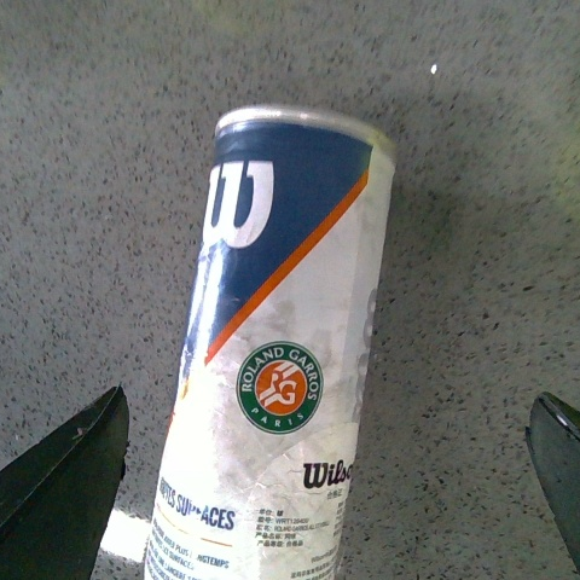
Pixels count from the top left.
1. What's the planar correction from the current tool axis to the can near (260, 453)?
1.5 cm left / 5.4 cm down
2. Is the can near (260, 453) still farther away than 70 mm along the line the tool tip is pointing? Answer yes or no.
No
